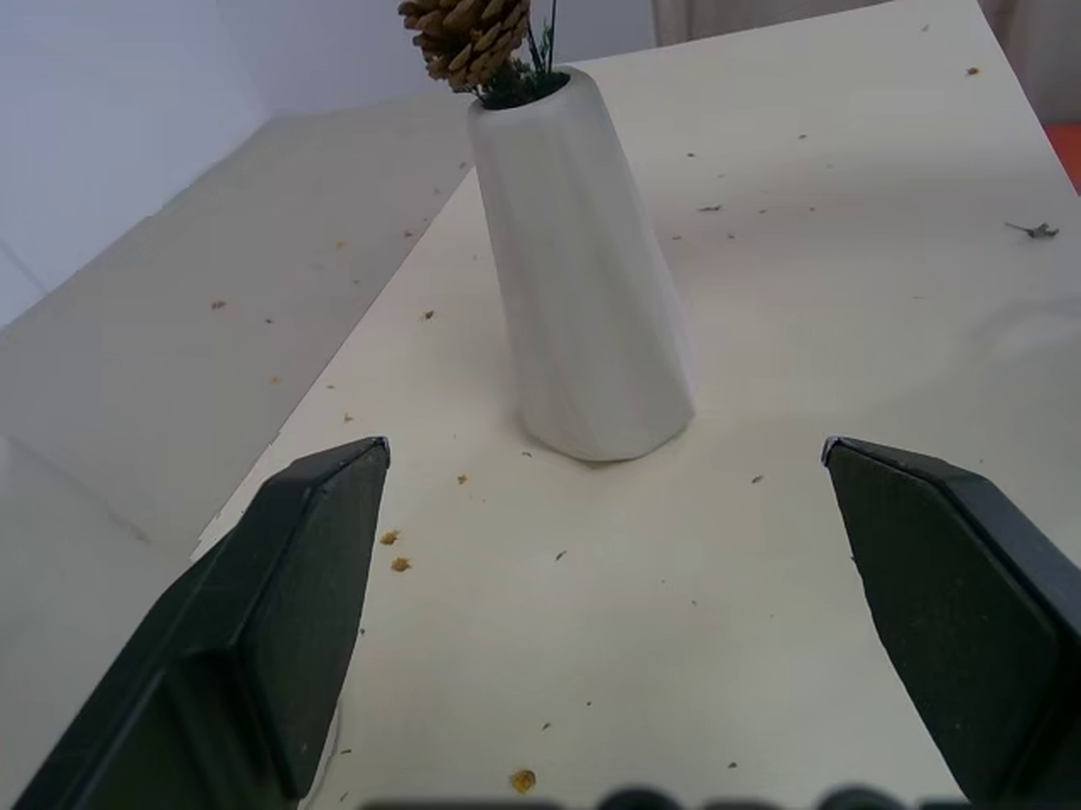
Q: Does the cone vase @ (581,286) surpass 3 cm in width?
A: yes
